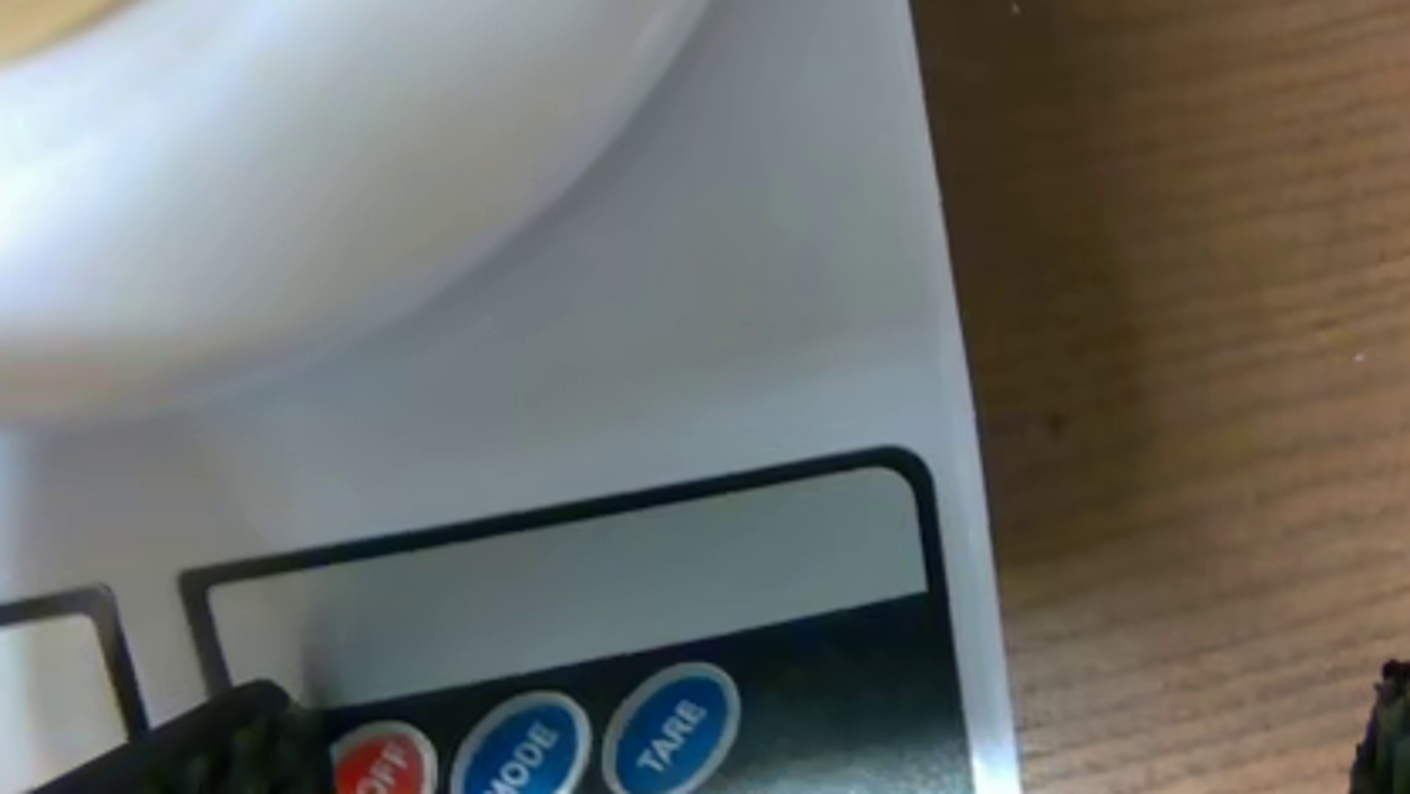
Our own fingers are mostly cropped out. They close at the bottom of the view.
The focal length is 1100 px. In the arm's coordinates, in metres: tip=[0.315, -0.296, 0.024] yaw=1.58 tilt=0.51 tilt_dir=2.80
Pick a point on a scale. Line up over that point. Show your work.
Scale: pixel (577, 529)
Where the gripper would land: (821, 732)
Gap right in the picture ≈ -0.023 m
Gap up in the picture ≈ 0.020 m
Picture right, in the arm's axes = (cos(yaw), sin(yaw)) = (cos(1.58), sin(1.58)) = (-0.009, 1.000)
Picture up, in the arm's axes = (-sin(yaw), cos(yaw)) = (-1.000, -0.009)
Move = gap right * picture right + gap up * picture up = -0.023 * (-0.009, 1.000) + 0.020 * (-1.000, -0.009) = (-0.020, -0.023) m
New position = tip + move = (0.315, -0.296) + (-0.020, -0.023) = (0.295, -0.319) m
Distance to move = sqrt((-0.020)^2 + (-0.023)^2) = 0.030 m
Lined up already (within 0.02 m)? 0.030 >= 0.02, so no
